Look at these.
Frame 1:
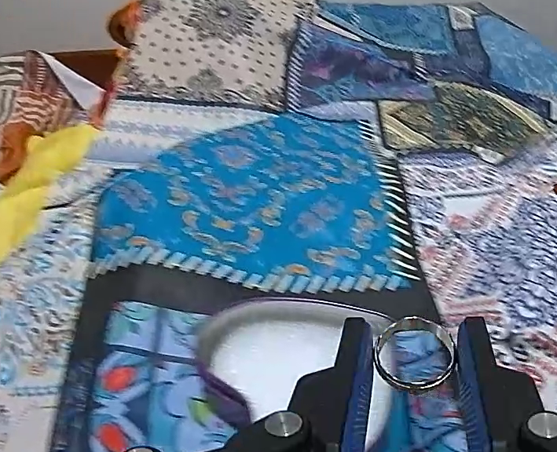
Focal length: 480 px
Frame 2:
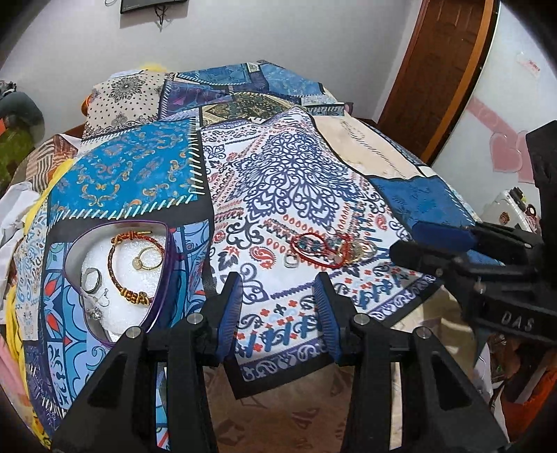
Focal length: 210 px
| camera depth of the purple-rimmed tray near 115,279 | 11 centimeters |
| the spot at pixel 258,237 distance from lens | 14 centimeters |
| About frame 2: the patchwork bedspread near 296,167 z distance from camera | 19 centimeters |
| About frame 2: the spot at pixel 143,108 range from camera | 39 centimeters |
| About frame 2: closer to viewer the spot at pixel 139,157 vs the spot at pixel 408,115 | the spot at pixel 139,157 |
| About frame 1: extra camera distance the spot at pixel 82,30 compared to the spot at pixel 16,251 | 111 centimeters |
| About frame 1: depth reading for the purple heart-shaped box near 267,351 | 24 centimeters |
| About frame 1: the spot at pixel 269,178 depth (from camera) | 37 centimeters |
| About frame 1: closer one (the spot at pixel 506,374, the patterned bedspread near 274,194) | the spot at pixel 506,374 |
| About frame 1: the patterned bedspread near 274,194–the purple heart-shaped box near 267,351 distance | 15 centimeters |
